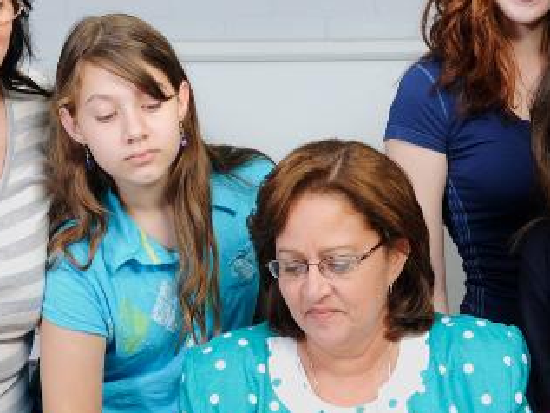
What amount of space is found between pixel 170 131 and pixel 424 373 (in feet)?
1.49

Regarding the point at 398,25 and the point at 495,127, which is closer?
the point at 495,127

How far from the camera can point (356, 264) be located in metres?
1.67

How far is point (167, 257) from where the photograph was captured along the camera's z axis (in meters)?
1.84

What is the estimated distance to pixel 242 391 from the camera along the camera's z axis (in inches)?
65.8

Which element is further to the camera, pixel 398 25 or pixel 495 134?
pixel 398 25

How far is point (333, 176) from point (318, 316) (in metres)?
0.18

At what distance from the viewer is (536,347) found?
5.97 ft

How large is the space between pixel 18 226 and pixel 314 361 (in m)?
0.45

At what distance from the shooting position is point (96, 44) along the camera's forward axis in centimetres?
180

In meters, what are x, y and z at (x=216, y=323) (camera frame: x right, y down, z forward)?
(-0.08, 0.16, 1.85)

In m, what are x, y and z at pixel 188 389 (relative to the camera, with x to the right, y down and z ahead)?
(-0.11, 0.22, 1.68)

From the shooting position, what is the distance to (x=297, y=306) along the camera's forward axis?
1.67m

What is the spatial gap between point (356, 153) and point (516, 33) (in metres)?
0.41

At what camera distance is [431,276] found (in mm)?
1752

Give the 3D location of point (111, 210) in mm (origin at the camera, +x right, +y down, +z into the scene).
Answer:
(-221, 6, 1867)

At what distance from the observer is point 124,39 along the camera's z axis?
1.80 m

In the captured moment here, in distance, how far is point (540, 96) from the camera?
6.03ft

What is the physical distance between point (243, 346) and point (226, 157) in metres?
0.35

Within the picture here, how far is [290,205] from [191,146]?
23 centimetres
